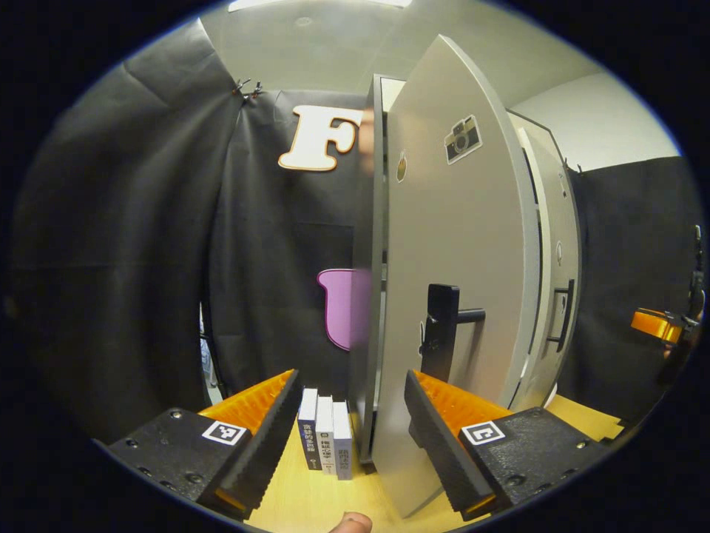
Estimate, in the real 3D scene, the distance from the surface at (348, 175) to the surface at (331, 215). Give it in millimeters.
153 mm or so.
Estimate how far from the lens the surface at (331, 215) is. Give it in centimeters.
The surface at (331, 215) sits about 66.3 cm away.
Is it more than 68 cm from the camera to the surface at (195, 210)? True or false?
False
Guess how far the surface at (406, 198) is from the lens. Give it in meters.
Somewhere near 0.273 m.
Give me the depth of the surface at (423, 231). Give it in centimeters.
23.0 cm, roughly.
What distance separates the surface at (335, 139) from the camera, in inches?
I'd estimate 25.1 in.
